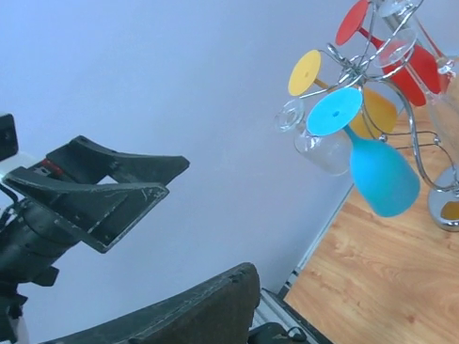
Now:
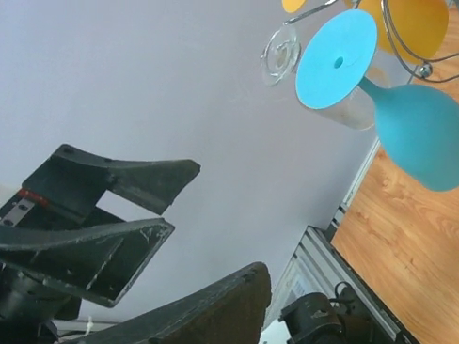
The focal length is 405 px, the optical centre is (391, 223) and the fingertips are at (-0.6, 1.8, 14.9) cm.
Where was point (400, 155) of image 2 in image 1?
[366, 182]
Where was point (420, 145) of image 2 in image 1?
[379, 176]
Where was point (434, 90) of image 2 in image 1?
[391, 147]
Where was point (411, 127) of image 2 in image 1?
[375, 164]
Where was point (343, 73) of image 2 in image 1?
[338, 119]
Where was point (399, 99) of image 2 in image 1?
[370, 145]
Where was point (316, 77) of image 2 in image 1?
[320, 121]
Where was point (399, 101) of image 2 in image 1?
[369, 147]
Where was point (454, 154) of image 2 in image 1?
[401, 187]
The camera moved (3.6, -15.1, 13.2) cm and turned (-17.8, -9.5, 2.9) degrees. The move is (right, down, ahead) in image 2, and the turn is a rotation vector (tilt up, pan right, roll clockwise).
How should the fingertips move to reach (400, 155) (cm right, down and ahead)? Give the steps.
Match in image 1: (366, 182)
Lens distortion: small
With the camera's turn undone = (366, 182) rotated by (17.8, 9.5, -2.9) degrees = (429, 45)
Parallax in y = 45 - 155 = -110 px
Pixels from centre = 45 - 223 = -178 px
Depth = (focal length * move down - pixels from centre * move ahead) / parallax = (405 * (-15.1) - (-178) * 13.2) / (-110) = (-6115.5 - (-2349.6)) / (-110) = -3765.9 / (-110) = 34.2 cm
Right of the camera = (x - centre x) * depth / focal length = (400 - 391) * 34.2 / 405 = 0.8 cm
Down from the camera = (y - centre y) * depth / focal length = (155 - 223) * 34.2 / 405 = -5.7 cm
From the fingertips = (right, down, depth) - fingertips = (0.8, -5.7, 34.2) - (-0.6, 1.8, 14.9) = (1.4, -7.5, 19.3) cm
Between the fingers? no
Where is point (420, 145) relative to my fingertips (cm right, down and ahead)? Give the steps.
Match in image 1: (379, 176)
Lens distortion: small
With the camera's turn undone = (379, 176) rotated by (17.8, 9.5, -2.9) degrees = (443, 37)
Parallax in y = 37 - 145 = -108 px
Pixels from centre = 37 - 223 = -186 px
Depth = (focal length * move down - pixels from centre * move ahead) / parallax = (405 * (-15.1) - (-186) * 13.2) / (-108) = (-6115.5 - (-2455.2)) / (-108) = -3660.3 / (-108) = 33.9 cm
Right of the camera = (x - centre x) * depth / focal length = (420 - 391) * 33.9 / 405 = 2.4 cm
Down from the camera = (y - centre y) * depth / focal length = (145 - 223) * 33.9 / 405 = -6.5 cm
From the fingertips = (right, down, depth) - fingertips = (2.4, -6.5, 33.9) - (-0.6, 1.8, 14.9) = (3.0, -8.3, 19.0) cm
Between the fingers? no
